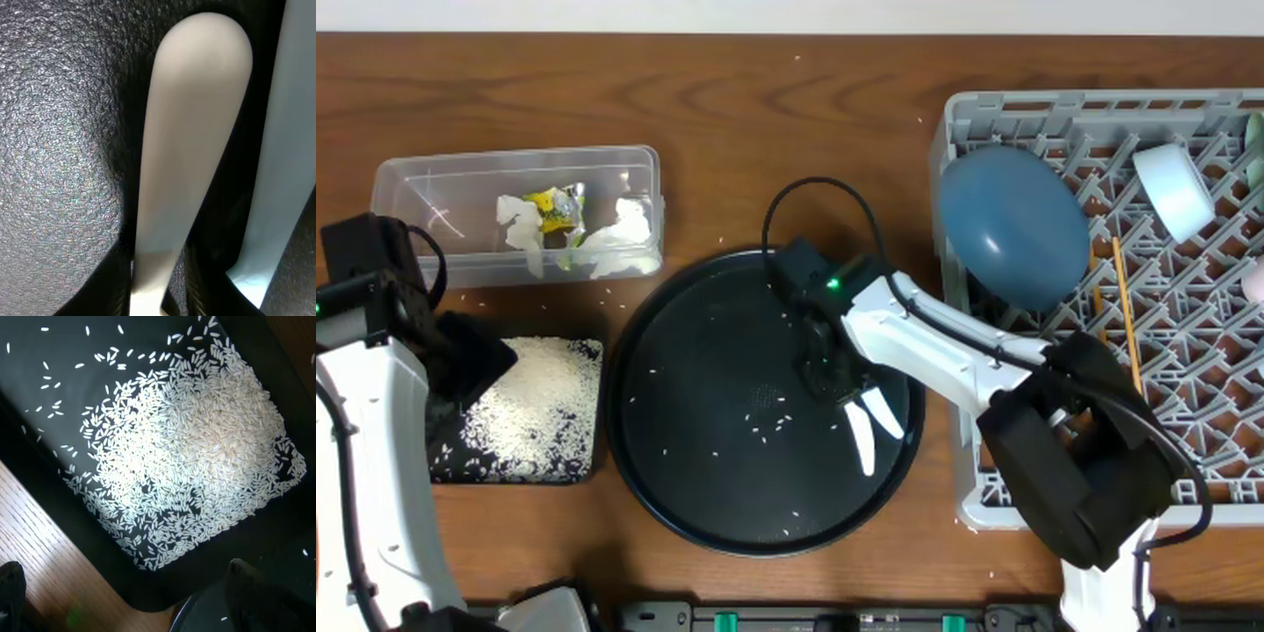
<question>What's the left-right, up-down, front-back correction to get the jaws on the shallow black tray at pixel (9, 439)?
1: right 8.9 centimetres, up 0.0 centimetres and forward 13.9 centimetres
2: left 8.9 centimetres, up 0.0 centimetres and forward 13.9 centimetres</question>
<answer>2</answer>
